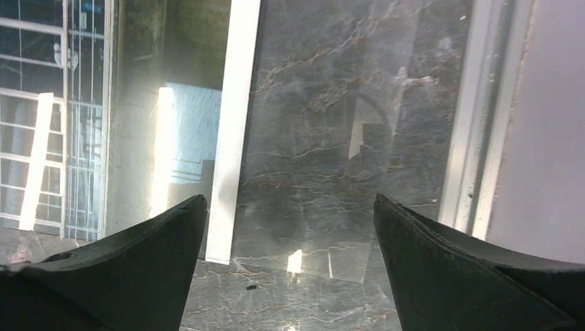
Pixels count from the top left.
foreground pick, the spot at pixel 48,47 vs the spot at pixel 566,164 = the spot at pixel 48,47
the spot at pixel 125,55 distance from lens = 155mm
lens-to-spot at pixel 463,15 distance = 145mm
